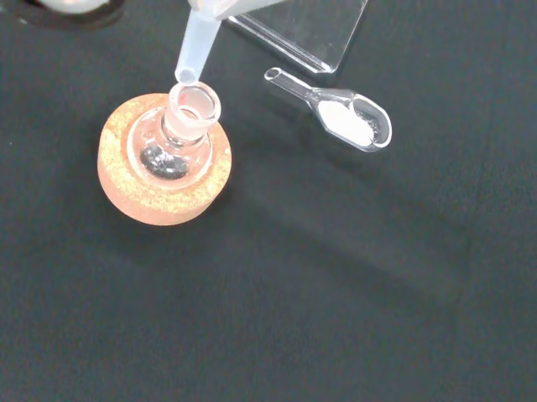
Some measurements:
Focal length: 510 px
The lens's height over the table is 31.5 cm.
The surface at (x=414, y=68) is 0.0 cm above the table.
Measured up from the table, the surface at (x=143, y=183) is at 2.9 cm.
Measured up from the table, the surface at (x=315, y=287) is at 0.0 cm.
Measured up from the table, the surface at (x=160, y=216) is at 1.7 cm.
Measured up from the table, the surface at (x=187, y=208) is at 2.7 cm.
